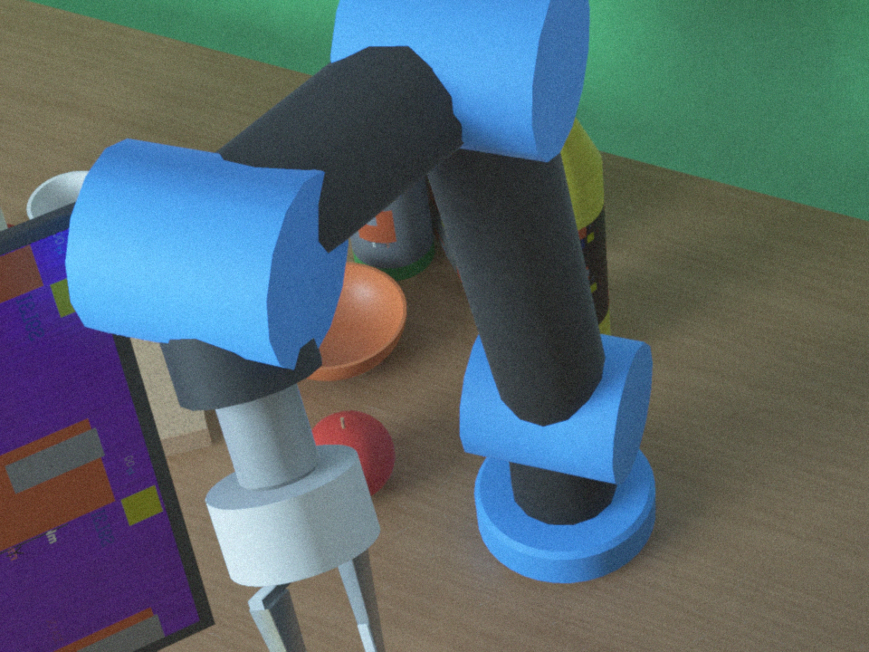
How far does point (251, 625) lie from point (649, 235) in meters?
0.494

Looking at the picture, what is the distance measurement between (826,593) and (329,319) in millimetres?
527

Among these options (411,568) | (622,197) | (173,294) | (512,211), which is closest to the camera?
(173,294)

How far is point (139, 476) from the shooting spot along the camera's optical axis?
112.9 cm

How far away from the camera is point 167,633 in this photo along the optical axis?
1227 mm

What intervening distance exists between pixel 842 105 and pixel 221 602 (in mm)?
759

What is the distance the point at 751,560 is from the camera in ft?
4.584

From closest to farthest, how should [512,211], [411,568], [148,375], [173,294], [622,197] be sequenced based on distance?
[173,294], [512,211], [411,568], [148,375], [622,197]

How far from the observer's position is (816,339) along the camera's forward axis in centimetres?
154.3

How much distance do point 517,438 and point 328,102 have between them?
409 millimetres

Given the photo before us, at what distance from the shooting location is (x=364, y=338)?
158.8cm

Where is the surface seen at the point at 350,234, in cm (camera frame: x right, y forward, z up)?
(-4.3, 99.1, 4.6)

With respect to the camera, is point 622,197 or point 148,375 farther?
point 622,197

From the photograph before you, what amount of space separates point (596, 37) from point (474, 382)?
650 mm

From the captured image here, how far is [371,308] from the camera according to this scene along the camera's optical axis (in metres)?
1.601

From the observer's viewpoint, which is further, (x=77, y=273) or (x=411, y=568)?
(x=411, y=568)

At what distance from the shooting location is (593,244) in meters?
1.460

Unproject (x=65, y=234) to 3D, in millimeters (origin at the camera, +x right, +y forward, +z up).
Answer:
(-188, 995, 46)

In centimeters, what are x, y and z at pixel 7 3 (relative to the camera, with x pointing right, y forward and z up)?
(-43.4, 198.3, 32.8)

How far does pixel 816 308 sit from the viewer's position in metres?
1.567

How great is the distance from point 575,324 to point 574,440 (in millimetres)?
116

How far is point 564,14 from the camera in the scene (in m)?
0.996
